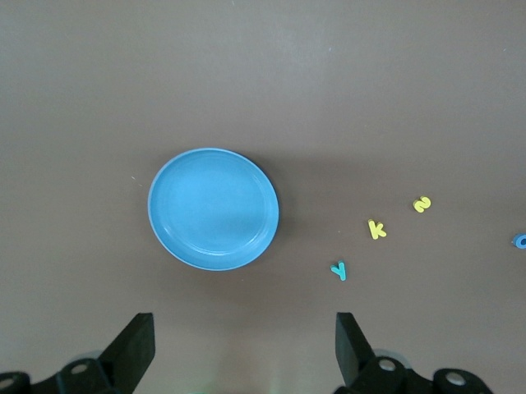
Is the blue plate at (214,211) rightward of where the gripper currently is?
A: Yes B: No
B: No
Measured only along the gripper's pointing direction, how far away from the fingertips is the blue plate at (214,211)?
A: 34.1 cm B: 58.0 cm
A: 34.1 cm
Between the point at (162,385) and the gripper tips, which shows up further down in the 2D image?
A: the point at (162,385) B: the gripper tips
A: the point at (162,385)
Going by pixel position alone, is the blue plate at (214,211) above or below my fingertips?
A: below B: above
B: above
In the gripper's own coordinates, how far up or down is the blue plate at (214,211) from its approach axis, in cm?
1.5 cm up
